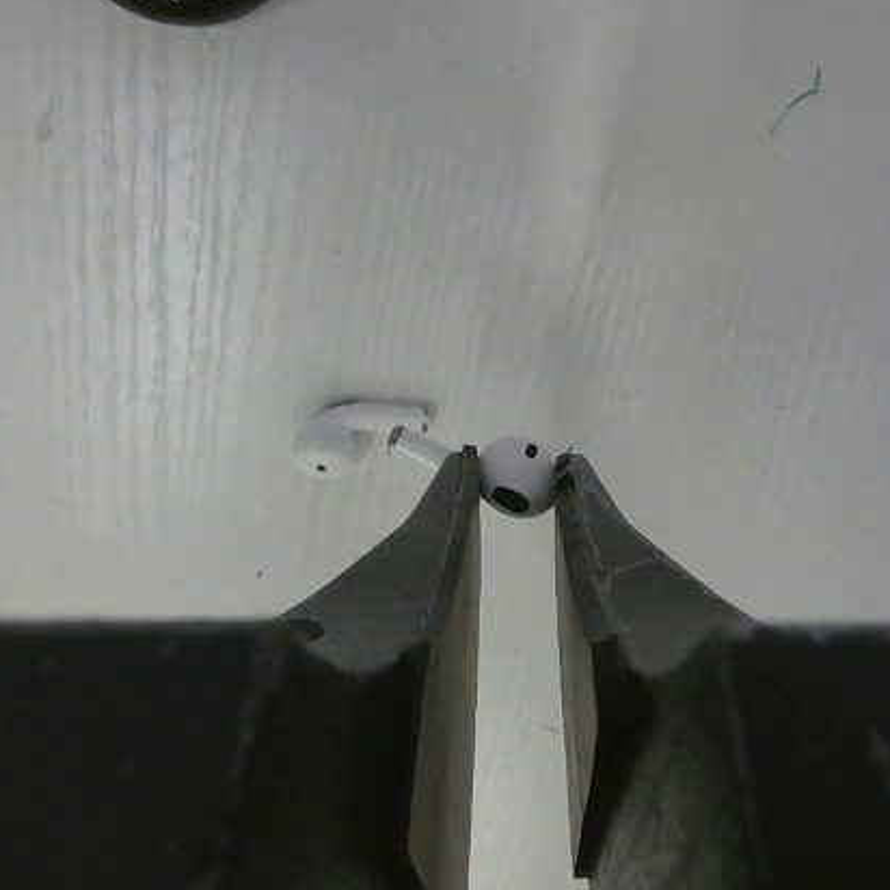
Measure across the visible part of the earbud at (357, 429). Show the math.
True size ≈ 2.8 cm
Edge pixels: (298, 463), (400, 406)
Apparent size = √((400 − 298)² + (463 − 406)²) = 117 px
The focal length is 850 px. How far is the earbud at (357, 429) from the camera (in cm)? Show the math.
Depth = focal length × true size ÷ apparent size = 850 × 2.8 ÷ 117 = 20.3 cm
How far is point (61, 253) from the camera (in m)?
0.185
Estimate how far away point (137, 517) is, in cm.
20.7
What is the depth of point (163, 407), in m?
0.199
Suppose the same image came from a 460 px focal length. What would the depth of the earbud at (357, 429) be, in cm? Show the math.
Depth = focal length × true size ÷ apparent size = 460 × 2.8 ÷ 117 = 11.0 cm
